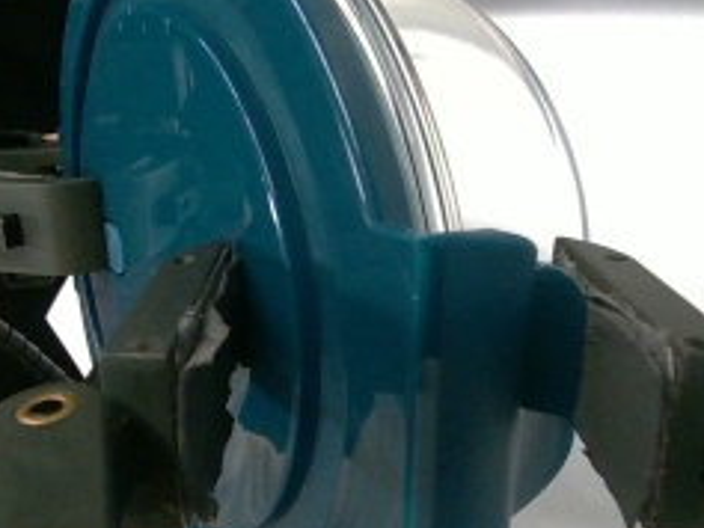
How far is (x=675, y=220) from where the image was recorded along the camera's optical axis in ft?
0.59

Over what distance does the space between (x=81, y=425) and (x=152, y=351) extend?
0.40 inches

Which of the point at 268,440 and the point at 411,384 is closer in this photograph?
the point at 411,384

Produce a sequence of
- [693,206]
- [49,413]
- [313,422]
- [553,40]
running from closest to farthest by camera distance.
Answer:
1. [49,413]
2. [313,422]
3. [693,206]
4. [553,40]

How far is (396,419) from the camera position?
0.08m

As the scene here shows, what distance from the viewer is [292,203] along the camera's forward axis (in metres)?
0.09

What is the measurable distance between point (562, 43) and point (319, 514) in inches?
7.64

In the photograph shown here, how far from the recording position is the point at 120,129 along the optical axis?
0.16 metres

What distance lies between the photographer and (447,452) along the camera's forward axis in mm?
79

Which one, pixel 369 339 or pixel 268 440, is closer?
pixel 369 339

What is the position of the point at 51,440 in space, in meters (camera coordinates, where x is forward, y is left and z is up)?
(0.062, 0.029, -0.017)

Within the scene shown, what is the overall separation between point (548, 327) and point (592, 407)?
1.2 cm

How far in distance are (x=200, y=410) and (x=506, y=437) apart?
0.04 metres

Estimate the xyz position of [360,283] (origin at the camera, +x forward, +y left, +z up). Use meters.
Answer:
(0.082, -0.001, -0.002)

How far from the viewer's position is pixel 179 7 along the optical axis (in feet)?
0.38

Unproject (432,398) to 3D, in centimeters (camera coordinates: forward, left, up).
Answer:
(7.7, -0.9, -1.6)

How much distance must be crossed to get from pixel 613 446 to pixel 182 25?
9.8cm

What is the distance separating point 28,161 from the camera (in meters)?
0.21

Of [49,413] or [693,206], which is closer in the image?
[49,413]

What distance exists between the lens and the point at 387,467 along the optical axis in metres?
0.08

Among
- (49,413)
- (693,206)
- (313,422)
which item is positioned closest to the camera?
(49,413)

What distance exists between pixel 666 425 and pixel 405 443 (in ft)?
0.10

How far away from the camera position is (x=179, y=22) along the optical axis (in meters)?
0.12
